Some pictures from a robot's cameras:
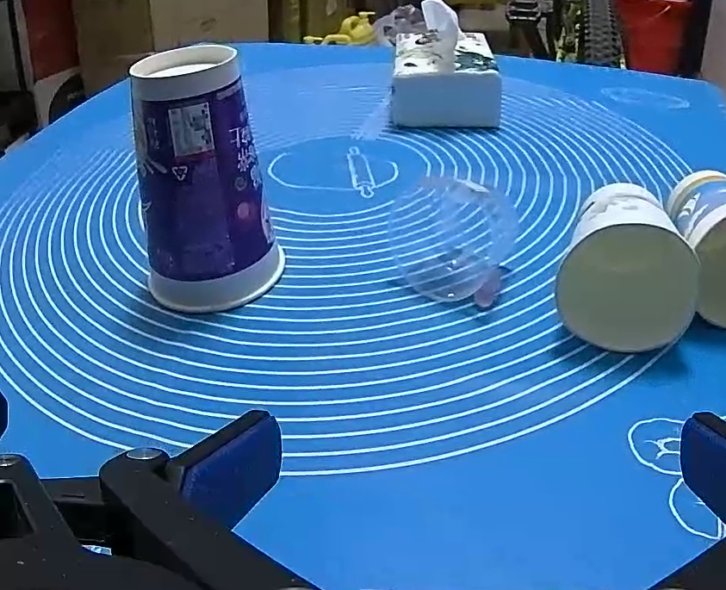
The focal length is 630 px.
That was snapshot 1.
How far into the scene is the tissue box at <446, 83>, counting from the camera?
approximately 50 centimetres
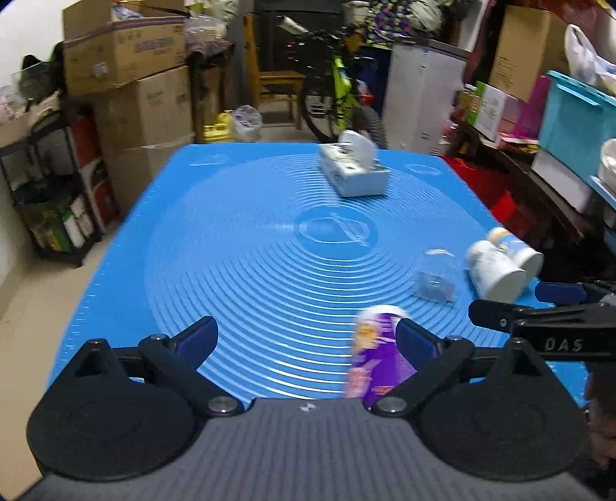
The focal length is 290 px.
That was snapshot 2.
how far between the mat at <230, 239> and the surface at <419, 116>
approximately 141 centimetres
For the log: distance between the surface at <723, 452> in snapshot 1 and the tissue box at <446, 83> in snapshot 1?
approximately 45 centimetres
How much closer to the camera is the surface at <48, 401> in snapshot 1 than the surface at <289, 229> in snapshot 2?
13 centimetres
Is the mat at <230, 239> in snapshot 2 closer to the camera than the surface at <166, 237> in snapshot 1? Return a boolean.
false
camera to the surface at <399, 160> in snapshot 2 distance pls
approximately 64 centimetres
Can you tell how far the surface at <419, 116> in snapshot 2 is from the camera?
approximately 136 centimetres
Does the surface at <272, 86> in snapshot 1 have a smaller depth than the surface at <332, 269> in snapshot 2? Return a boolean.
false
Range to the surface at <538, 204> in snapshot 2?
approximately 79 centimetres
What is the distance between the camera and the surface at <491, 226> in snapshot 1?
approximately 40 centimetres
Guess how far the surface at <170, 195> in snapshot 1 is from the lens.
approximately 31 centimetres
